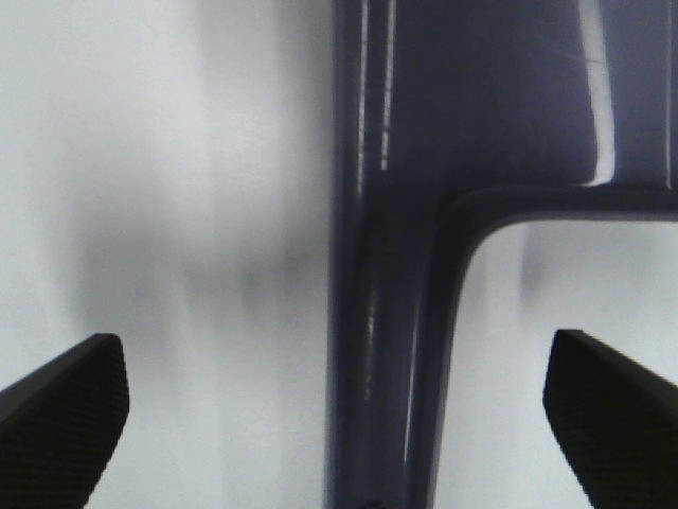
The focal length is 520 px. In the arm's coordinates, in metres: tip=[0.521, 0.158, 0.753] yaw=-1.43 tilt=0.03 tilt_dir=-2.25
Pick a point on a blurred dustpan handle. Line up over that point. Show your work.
Blurred dustpan handle: pixel (384, 319)
Where the gripper would land: (332, 290)
Error right in the picture ≈ 0.015 m
Error up in the picture ≈ -0.009 m
Picture right, in the arm's axes = (cos(yaw), sin(yaw)) = (cos(-1.43), sin(-1.43)) = (0.140, -0.990)
Picture up, in the arm's axes = (-sin(yaw), cos(yaw)) = (0.990, 0.140)
Move = error right · picture right + error up · picture up = 0.015 · (0.140, -0.990) + (-0.009) · (0.990, 0.140) = (-0.007, -0.016) m
New position = tip + move = (0.521, 0.158) + (-0.007, -0.016) = (0.514, 0.142) m
Distance to move = √((-0.007)² + (-0.016)²) = 0.017 m
Lined up to begin with (within 0.02 m)? 0.017 < 0.02, so yes
